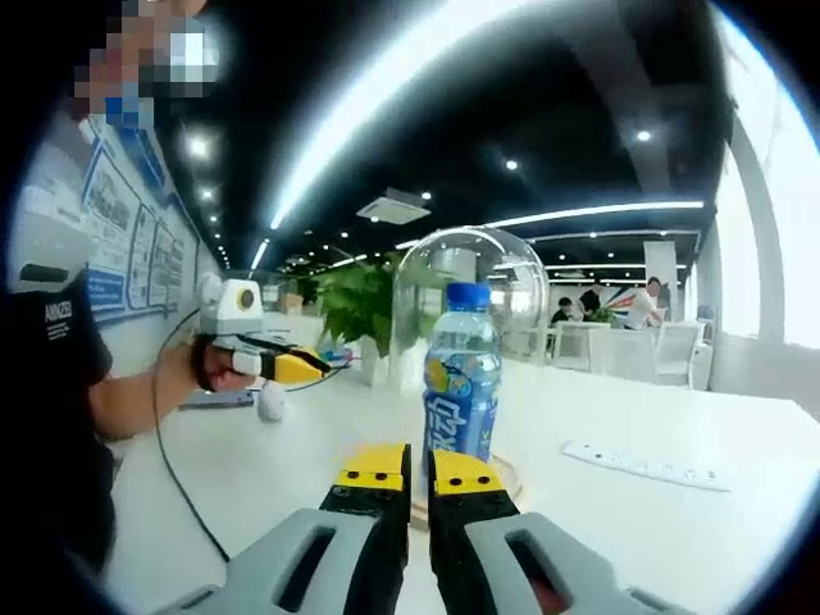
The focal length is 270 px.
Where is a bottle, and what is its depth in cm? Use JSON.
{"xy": [463, 364], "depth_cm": 21.2}
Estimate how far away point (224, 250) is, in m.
5.04
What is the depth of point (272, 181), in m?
3.08
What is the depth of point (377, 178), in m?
3.31
